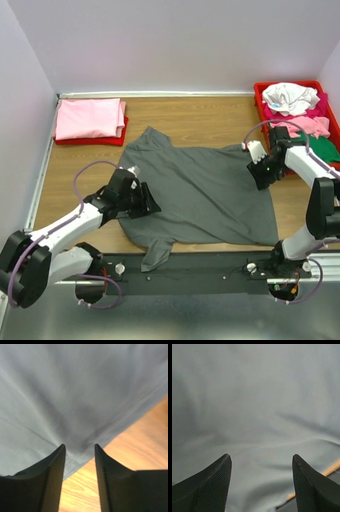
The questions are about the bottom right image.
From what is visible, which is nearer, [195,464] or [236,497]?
[195,464]

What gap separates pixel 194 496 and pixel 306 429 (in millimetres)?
200

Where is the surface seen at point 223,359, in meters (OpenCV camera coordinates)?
(-0.025, -0.053, 0.162)

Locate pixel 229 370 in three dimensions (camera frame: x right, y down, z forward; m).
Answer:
(-0.021, -0.046, 0.168)

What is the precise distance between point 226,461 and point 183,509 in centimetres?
6.5

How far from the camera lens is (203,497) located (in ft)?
0.28

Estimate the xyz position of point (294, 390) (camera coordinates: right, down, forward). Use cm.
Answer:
(4.2, -4.0, 22.0)

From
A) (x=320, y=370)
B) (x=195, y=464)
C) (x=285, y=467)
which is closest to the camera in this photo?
(x=195, y=464)

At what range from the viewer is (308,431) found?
0.26 m

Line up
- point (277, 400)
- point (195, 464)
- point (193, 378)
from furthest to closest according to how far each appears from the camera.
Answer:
point (277, 400) → point (195, 464) → point (193, 378)

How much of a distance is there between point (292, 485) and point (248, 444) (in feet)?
0.37

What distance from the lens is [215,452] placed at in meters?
0.19

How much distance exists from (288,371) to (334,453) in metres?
0.18

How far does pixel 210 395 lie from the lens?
16.6 cm

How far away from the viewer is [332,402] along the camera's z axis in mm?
270

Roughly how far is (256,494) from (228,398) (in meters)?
0.13

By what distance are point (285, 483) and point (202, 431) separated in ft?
0.48

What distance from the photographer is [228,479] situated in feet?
0.44

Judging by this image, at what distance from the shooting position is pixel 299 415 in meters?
0.24

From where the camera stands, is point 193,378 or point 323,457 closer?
point 193,378

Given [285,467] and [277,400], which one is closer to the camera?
[277,400]

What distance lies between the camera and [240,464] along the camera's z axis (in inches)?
8.29

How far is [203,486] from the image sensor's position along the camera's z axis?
90mm
